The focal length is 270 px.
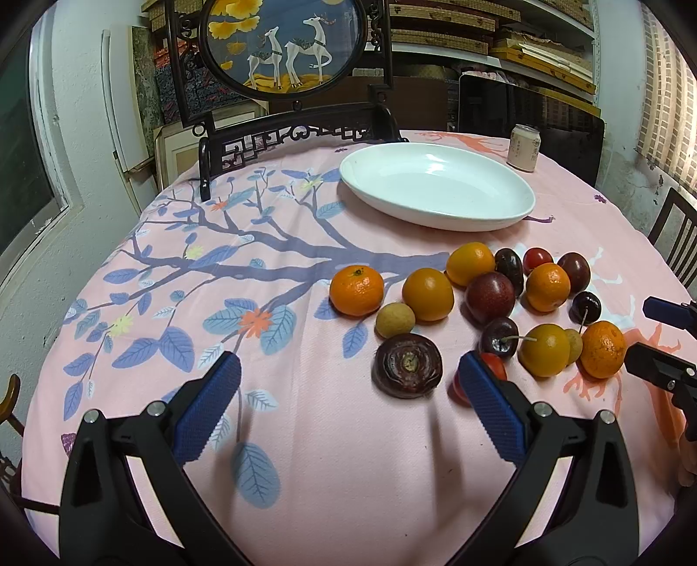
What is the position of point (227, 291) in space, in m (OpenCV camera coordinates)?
(-0.105, 0.013, 0.214)

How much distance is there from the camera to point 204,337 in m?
0.179

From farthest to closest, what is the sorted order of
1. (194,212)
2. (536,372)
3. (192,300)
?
(194,212) > (192,300) > (536,372)

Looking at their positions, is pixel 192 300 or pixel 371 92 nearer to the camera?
pixel 192 300

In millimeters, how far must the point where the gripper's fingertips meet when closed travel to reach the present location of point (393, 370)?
32

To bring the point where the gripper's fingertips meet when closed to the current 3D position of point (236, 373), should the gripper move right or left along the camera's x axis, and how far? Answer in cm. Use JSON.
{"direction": "left", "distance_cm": 5.0}

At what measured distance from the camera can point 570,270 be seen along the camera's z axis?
0.178 metres

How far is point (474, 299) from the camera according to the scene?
17.0 cm

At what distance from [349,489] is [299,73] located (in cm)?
54.0

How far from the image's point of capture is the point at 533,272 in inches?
7.08

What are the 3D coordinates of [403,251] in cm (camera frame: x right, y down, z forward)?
(5.0, -2.2, 24.2)

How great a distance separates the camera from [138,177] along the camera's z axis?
996mm

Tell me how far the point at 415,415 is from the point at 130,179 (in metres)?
1.492

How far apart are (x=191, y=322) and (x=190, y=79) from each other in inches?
15.42

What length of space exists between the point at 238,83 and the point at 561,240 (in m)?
0.525

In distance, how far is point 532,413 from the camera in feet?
0.199

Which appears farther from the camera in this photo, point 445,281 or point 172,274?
point 172,274

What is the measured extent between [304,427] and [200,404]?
77 mm

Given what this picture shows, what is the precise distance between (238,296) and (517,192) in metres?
0.359

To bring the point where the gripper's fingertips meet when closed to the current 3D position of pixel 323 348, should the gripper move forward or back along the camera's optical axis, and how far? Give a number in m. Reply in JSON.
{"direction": "forward", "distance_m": 0.041}

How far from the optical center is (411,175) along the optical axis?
366mm

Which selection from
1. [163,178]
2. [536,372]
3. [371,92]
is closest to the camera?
[536,372]

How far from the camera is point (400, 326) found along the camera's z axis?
16.4cm

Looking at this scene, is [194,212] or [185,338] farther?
[194,212]

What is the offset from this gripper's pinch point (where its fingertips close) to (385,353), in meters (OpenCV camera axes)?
(0.022, 0.010, 0.018)

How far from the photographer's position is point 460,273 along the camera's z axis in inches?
7.74

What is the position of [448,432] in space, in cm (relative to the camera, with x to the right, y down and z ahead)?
(5.7, 8.8, 12.5)
